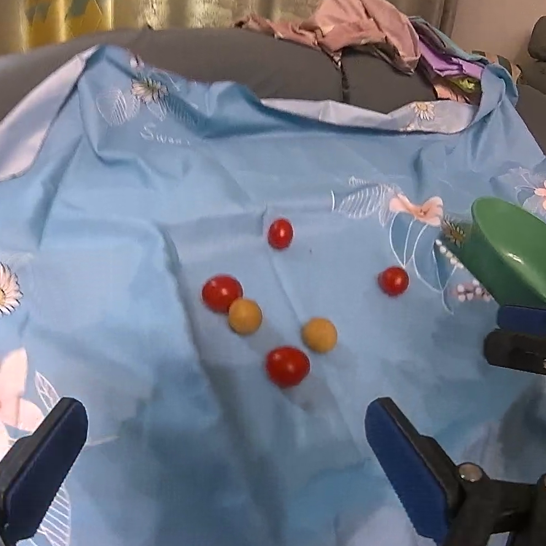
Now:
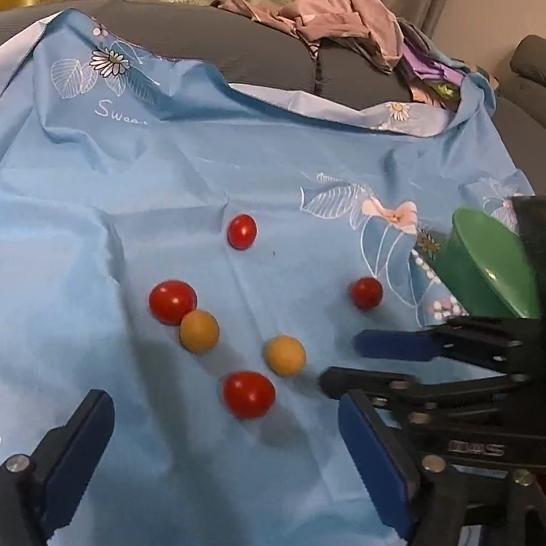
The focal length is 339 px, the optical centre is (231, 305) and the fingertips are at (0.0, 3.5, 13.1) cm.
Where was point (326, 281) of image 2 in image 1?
[358, 272]
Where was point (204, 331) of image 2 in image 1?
[249, 316]
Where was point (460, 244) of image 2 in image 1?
[480, 233]
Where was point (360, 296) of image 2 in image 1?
[388, 283]
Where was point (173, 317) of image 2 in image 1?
[223, 306]
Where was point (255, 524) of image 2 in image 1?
[291, 475]
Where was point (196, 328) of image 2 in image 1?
[242, 313]
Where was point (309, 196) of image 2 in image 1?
[339, 199]
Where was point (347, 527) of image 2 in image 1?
[373, 481]
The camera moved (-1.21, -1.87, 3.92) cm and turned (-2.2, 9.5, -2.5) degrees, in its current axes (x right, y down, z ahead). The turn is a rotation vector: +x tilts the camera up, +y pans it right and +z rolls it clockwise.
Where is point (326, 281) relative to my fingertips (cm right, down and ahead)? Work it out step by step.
In image 1: (358, 272)
Lens distortion: too large to triangulate
Depth by eye ≈ 29.0 cm
Right of the camera ≈ 8.4 cm
Down from the camera ≈ -2.0 cm
Offset = (right, down, depth) − fingertips = (8.4, -2.0, 29.0) − (0.0, 3.5, 13.1) = (8.4, -5.5, 15.9) cm
If I closed now, would that point be between the fingertips? no
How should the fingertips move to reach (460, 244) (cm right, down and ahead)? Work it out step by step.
In image 1: (480, 233)
Lens distortion: too large to triangulate
Depth by eye ≈ 25.9 cm
Right of the camera ≈ 21.3 cm
Down from the camera ≈ -5.6 cm
Offset = (right, down, depth) − fingertips = (21.3, -5.6, 25.9) − (0.0, 3.5, 13.1) = (21.3, -9.1, 12.8) cm
If I closed now, would that point be between the fingertips? no
